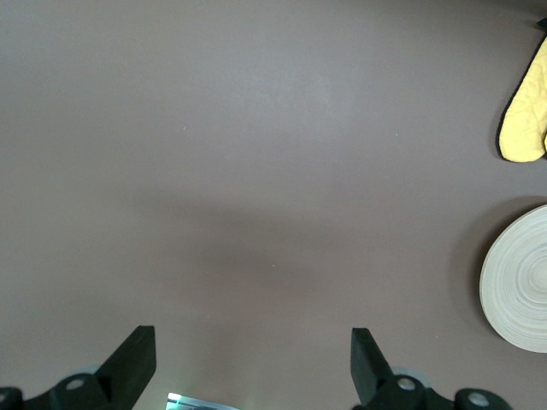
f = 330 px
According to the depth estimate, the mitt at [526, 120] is 0.566 meters from the camera.
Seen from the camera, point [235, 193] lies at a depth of 0.601 meters.
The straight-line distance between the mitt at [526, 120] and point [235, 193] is 0.522 meters.
